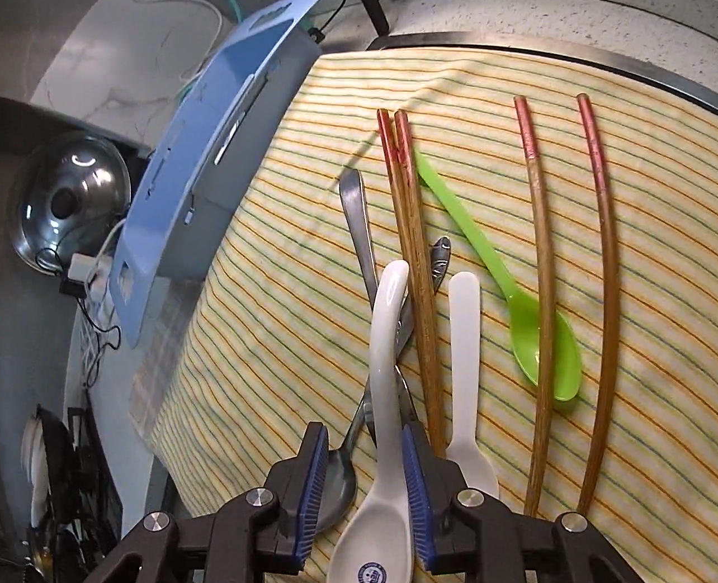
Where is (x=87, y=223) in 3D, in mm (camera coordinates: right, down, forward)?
(-565, -167, 552)

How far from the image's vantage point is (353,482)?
15.2 cm

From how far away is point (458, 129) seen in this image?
16.8 cm

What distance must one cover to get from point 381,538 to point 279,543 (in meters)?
0.091

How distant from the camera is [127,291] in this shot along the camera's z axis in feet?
0.964

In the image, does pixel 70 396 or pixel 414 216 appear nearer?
pixel 414 216

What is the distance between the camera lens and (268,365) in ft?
0.672

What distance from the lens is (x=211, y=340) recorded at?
241 millimetres

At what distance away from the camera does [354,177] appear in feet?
0.662

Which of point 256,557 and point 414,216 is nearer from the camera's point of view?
point 256,557

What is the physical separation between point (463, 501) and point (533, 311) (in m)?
0.081

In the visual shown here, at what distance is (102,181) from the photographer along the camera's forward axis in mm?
559

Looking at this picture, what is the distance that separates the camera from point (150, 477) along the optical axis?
35.4cm

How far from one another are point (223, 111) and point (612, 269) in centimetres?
43.6

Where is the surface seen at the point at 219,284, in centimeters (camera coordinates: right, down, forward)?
(-10.7, -0.7, 25.0)

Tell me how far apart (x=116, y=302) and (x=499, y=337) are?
14.55 inches

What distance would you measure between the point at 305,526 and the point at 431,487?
0.034m

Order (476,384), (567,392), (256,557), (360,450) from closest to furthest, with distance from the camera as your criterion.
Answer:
(256,557) → (567,392) → (476,384) → (360,450)

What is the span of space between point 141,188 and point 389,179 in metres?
0.326

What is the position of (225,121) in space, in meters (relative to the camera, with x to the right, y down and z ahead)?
(-0.102, -0.136, 0.232)

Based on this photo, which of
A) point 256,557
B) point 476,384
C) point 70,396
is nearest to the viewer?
point 256,557

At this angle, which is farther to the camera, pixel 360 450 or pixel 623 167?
pixel 360 450

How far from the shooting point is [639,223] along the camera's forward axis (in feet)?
0.345
